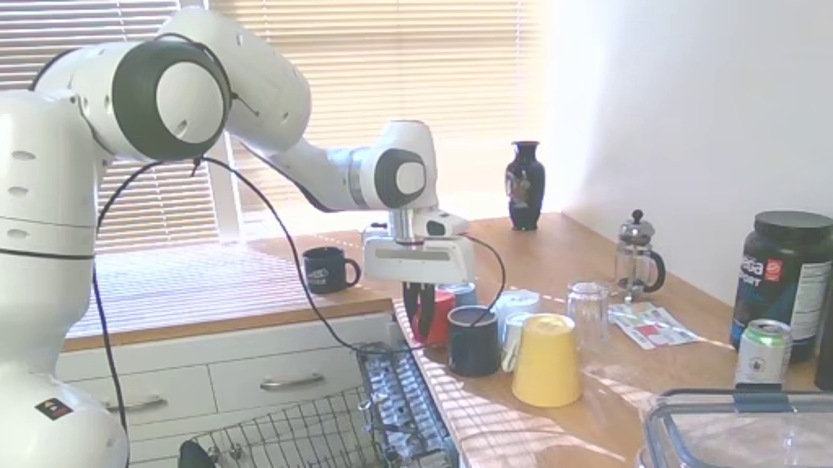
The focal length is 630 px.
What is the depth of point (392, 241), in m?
1.042
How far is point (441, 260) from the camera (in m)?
1.003
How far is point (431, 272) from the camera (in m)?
1.019
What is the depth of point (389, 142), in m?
0.922
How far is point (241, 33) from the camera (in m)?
0.660
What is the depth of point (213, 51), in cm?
63.1
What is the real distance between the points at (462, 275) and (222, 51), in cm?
48.5
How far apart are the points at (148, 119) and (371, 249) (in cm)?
55.6
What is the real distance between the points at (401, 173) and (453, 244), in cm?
14.2
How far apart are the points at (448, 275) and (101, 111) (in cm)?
56.7
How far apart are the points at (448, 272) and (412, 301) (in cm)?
9.5
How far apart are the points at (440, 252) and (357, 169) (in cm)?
19.2
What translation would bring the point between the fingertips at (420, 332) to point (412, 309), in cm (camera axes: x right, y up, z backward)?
-1.4, 3.9, 1.8
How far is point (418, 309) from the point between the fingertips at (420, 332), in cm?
4.6
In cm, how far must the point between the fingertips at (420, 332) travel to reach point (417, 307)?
4.8
